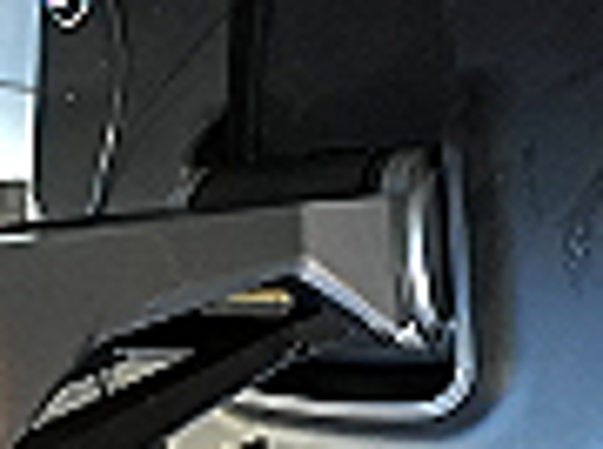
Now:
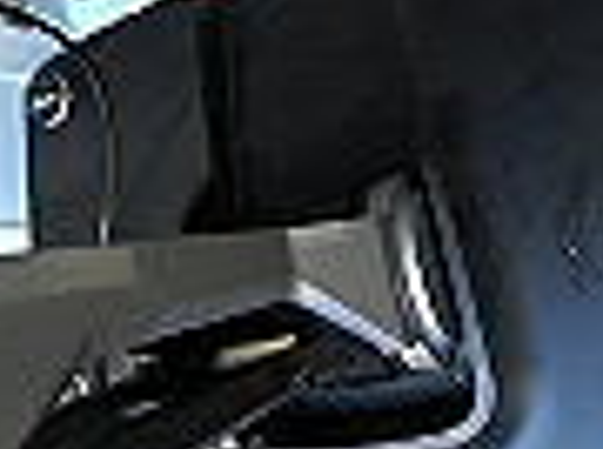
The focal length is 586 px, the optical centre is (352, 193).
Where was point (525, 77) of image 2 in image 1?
[566, 68]
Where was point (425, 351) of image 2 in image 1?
[414, 331]
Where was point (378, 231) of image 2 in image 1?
[389, 211]
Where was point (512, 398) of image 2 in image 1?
[490, 382]
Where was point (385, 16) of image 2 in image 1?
out of view
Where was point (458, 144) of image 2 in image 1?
[484, 125]
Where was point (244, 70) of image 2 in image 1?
[274, 1]
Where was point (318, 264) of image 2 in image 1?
[329, 244]
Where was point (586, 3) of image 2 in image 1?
out of view
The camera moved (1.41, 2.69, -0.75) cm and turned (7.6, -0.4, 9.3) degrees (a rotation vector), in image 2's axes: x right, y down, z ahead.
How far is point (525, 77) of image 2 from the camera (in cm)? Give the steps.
Match in image 1: (566, 68)
Lens distortion: small
Without the rotation = (566, 68) rotated by (-7.6, 0.4, -9.3) degrees = (549, 115)
Shift in y = 115 − 77 = 38 px
Pixels from centre = 115 − 193 = -78 px
Depth = (focal length × move down − pixels from centre × move ahead) / shift = (586 × 2.69 − (-78) × (-0.75)) / 38 = (1576.34 − 58.5) / 38 = 1517.84 / 38 = 39.9 cm
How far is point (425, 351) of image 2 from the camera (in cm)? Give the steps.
Match in image 1: (414, 331)
Lens distortion: small
Without the rotation = (414, 331) rotated by (-7.6, 0.4, -9.3) degrees = (450, 403)
Shift in y = 403 − 351 = 52 px
Pixels from centre = 403 − 193 = 210 px
Depth = (focal length × move down − pixels from centre × move ahead) / shift = (586 × 2.69 − 210 × (-0.75)) / 52 = (1576.34 − (-157.5)) / 52 = 1733.84 / 52 = 33.3 cm
